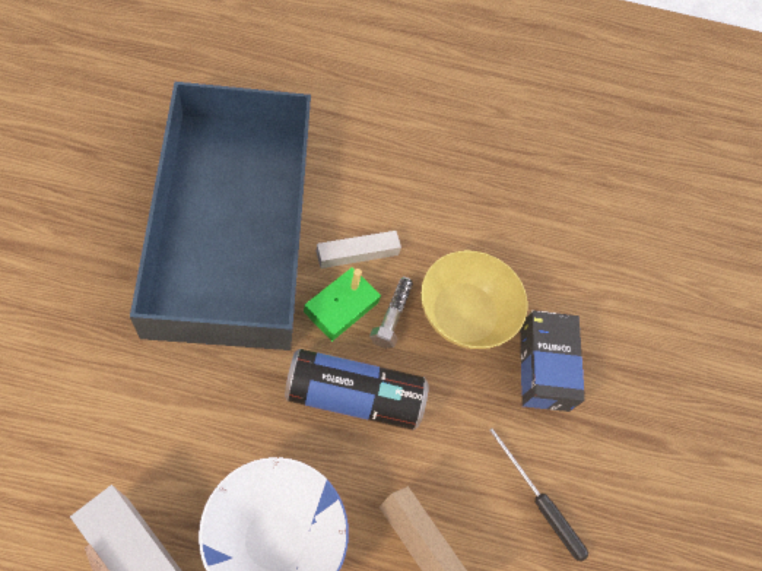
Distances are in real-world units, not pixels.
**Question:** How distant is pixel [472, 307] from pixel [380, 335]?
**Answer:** About 0.115 m

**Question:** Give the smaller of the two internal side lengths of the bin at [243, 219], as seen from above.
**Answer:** About 0.147 m

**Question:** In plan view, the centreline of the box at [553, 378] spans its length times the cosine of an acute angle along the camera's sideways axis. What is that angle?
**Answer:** About 87°

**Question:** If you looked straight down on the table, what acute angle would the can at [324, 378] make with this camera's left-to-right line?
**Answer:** About 10°

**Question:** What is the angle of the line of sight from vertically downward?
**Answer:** About 28°

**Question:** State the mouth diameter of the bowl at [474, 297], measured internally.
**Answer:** About 0.109 m

